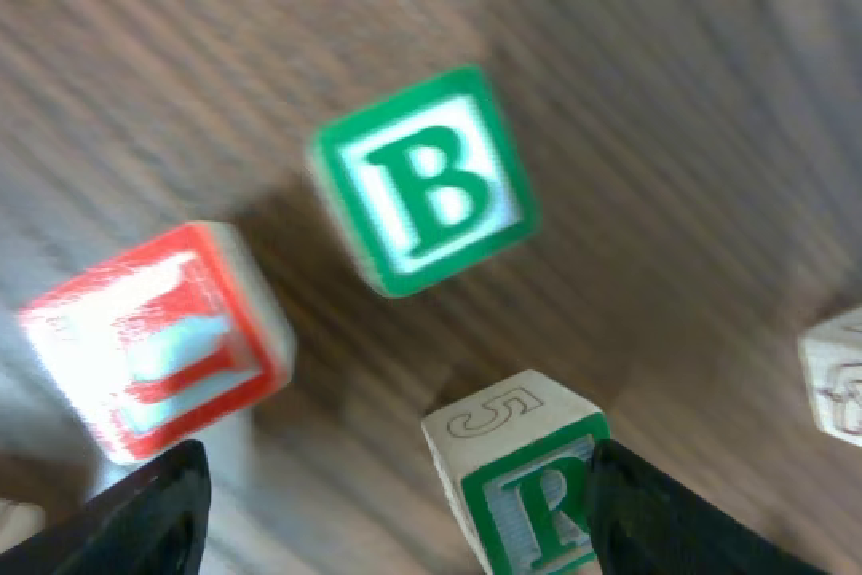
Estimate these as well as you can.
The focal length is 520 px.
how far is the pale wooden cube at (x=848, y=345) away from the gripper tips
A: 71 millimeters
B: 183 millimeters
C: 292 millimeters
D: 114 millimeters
D
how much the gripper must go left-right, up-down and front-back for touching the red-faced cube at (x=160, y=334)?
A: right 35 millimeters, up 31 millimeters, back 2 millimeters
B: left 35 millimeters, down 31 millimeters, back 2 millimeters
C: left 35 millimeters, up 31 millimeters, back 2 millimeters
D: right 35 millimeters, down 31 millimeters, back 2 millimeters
C
